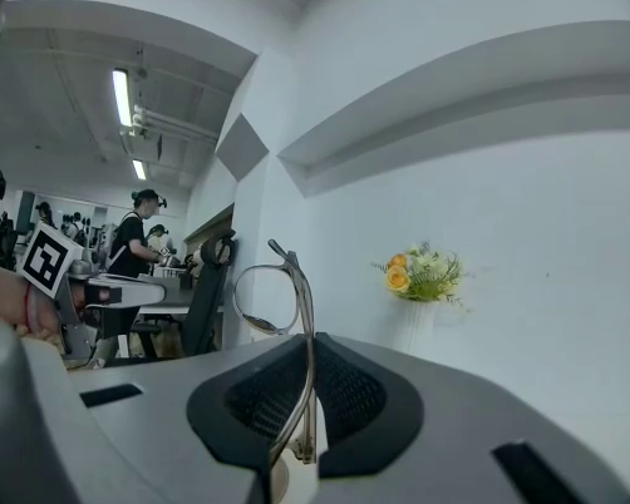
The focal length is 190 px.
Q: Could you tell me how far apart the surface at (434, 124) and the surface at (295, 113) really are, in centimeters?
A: 52.1 cm
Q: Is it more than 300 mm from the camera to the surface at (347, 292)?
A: yes
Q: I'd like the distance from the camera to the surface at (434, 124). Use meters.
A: 0.406 m
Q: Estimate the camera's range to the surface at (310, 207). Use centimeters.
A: 78.1 cm
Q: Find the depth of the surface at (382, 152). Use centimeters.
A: 53.5 cm
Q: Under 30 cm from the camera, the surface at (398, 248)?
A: no
